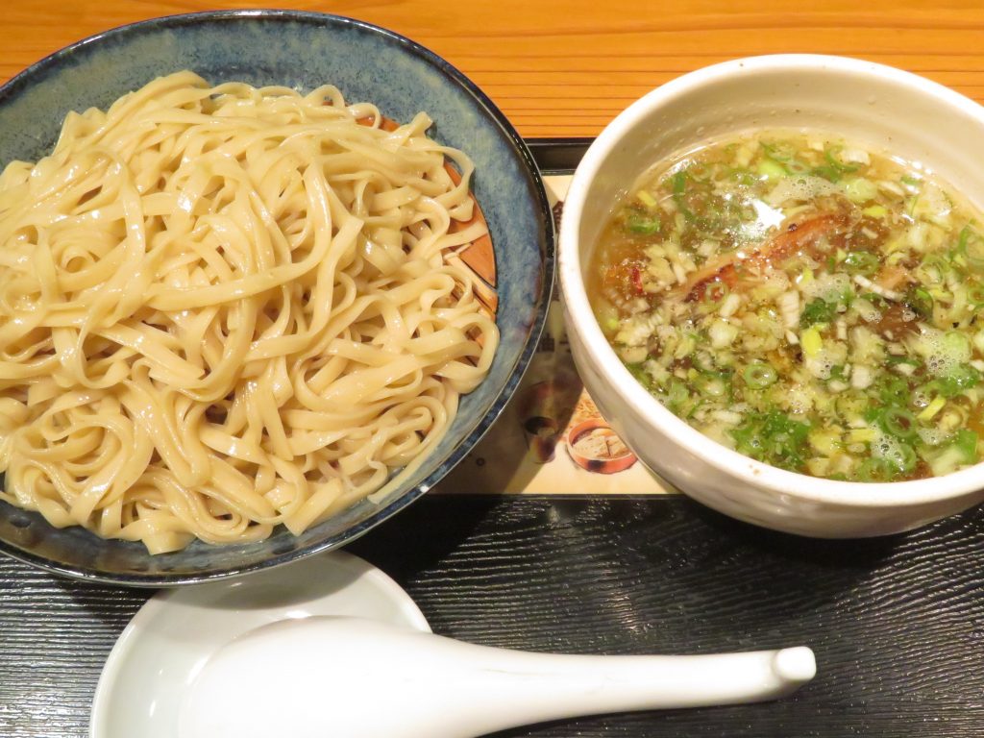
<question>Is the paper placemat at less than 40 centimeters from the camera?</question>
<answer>yep</answer>
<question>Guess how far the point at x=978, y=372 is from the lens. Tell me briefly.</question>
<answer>Depth: 28.5 centimeters.</answer>
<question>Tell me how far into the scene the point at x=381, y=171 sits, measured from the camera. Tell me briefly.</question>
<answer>It's about 35.0 centimeters away.</answer>
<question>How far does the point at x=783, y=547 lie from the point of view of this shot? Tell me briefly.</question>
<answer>Approximately 30.9 centimeters.</answer>
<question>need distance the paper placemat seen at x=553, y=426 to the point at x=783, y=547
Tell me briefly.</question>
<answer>Approximately 8.3 centimeters.</answer>
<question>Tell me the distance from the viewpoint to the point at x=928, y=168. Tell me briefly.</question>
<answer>Its depth is about 31.3 centimeters.</answer>
